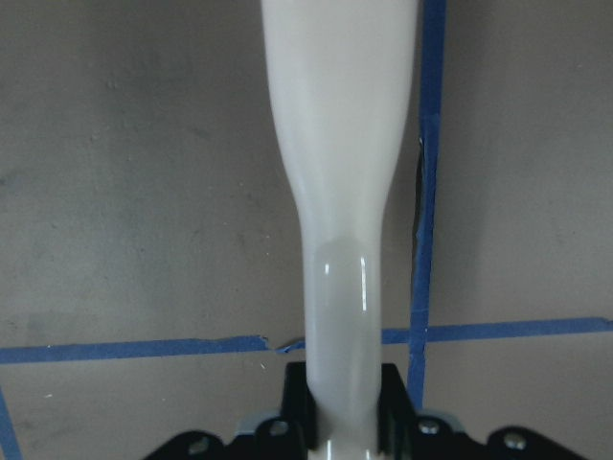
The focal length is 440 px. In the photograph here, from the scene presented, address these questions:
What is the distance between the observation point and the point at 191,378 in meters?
0.25

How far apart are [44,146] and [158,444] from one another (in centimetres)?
18.0

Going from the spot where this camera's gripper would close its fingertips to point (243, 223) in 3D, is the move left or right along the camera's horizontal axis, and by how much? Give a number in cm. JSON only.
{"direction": "left", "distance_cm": 4.5}

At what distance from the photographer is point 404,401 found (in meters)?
0.13

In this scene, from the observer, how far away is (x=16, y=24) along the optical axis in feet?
0.61

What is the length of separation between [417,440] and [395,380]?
1.38 inches

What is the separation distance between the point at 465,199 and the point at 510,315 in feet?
0.24

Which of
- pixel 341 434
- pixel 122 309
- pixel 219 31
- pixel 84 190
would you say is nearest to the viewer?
pixel 341 434

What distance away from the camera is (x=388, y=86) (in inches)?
4.51

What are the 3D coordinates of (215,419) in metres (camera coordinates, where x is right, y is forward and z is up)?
(-0.056, 0.258, -0.112)

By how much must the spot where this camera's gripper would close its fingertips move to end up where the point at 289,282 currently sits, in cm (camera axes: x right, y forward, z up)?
(-2.3, 7.2, 3.1)

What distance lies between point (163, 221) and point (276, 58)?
5.02 inches

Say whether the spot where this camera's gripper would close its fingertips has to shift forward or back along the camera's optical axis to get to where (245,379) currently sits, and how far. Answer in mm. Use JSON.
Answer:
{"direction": "forward", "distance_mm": 91}

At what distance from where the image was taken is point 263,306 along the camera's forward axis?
23.6cm

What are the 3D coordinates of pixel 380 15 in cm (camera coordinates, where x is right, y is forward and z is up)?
(1.7, 11.0, 5.3)

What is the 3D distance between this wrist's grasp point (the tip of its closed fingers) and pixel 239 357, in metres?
0.10

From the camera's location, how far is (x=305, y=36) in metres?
0.11

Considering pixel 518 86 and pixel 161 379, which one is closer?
pixel 518 86

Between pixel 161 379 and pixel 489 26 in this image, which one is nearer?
pixel 489 26

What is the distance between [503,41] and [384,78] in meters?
0.12

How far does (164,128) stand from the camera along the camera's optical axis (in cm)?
20.4

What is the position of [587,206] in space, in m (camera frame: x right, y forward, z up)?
(0.140, 0.225, 0.010)

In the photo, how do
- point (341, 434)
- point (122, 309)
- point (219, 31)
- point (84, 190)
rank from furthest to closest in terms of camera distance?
point (122, 309), point (84, 190), point (219, 31), point (341, 434)

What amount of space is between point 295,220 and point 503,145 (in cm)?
10.7

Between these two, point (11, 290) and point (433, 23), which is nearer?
point (433, 23)

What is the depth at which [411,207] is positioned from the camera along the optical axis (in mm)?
220

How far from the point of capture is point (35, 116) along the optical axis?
19.9cm
